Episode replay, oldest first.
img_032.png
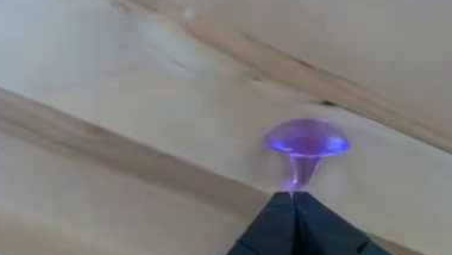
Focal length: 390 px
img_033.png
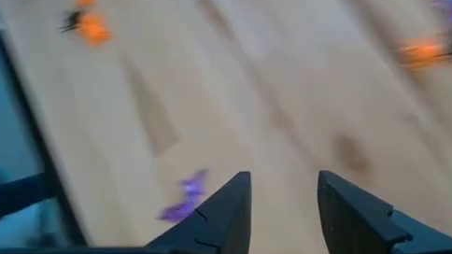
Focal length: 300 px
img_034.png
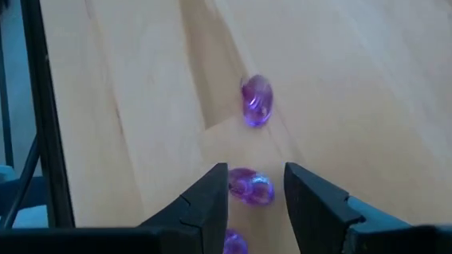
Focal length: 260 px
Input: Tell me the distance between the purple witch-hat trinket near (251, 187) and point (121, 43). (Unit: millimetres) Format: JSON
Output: {"answer_mm": 126}
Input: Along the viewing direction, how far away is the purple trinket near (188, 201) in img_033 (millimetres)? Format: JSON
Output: {"answer_mm": 271}
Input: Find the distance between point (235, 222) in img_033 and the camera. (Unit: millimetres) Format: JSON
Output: {"answer_mm": 70}
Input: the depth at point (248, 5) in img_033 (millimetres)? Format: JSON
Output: {"answer_mm": 272}
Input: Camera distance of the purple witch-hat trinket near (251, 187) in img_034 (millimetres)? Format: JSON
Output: {"answer_mm": 115}
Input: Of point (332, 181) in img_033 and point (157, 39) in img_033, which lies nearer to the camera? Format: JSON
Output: {"answer": "point (332, 181) in img_033"}
